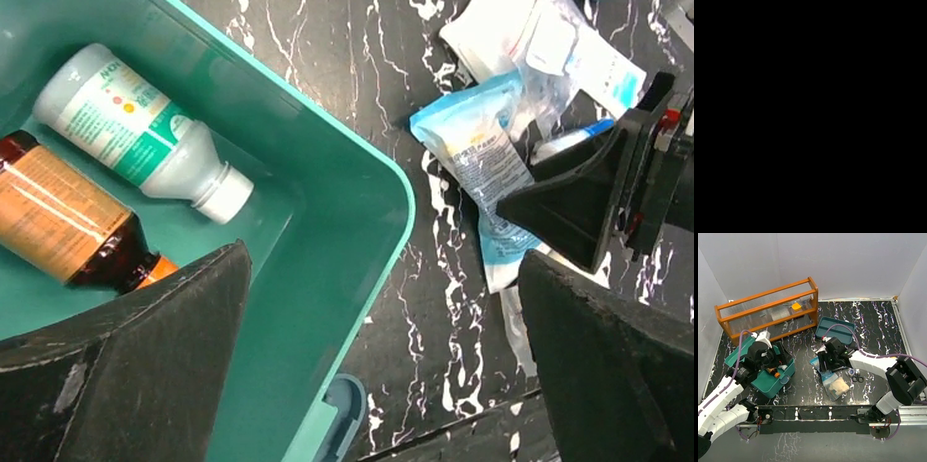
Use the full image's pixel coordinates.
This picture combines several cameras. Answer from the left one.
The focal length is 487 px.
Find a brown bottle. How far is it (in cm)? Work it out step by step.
Position in the image: (69, 220)
Edges: (39, 268), (100, 188)
Span in the image = sqrt((100 - 39)^2 + (268 - 188)^2) = 101 px
Real span ≈ 4.2 cm
Depth = focal length * real span / span in the image = 487 * 4.2 / 101 = 20.3 cm
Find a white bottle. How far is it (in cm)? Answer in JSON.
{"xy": [137, 130], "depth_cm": 21.7}
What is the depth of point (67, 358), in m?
0.066
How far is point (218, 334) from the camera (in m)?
0.124
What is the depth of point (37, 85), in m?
0.218
